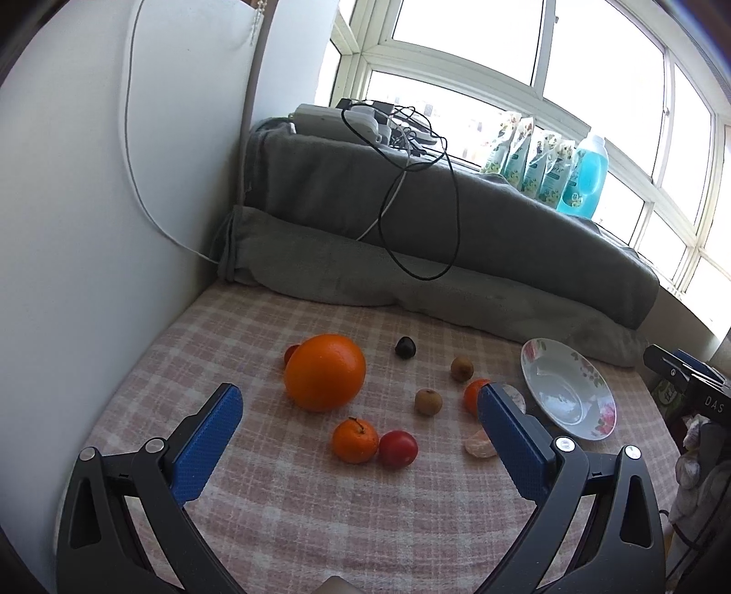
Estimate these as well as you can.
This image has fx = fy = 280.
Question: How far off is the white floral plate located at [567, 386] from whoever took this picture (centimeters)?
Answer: approx. 30.9 cm

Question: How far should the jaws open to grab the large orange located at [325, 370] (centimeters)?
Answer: approx. 7.1 cm

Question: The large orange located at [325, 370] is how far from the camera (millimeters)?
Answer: approx. 211 mm

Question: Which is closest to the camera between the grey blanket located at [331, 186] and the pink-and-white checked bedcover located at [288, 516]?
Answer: the pink-and-white checked bedcover

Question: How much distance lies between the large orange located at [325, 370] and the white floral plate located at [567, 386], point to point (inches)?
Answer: approx. 13.5 in

